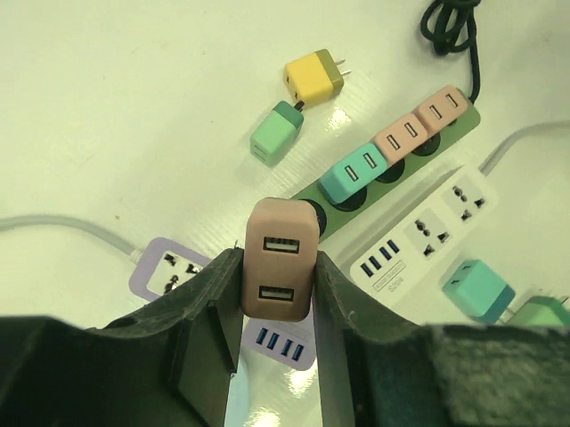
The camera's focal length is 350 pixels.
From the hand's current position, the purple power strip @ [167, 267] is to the left.
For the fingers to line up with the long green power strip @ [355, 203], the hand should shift 0.06 m right.
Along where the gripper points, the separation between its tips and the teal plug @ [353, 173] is 0.10 m.
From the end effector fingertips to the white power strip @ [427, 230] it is 0.20 m.
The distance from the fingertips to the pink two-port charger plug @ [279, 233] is 0.03 m.
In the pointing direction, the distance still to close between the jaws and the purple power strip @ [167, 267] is 0.06 m.
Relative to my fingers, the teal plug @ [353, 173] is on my right.
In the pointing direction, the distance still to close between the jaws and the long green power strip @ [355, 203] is 0.12 m.
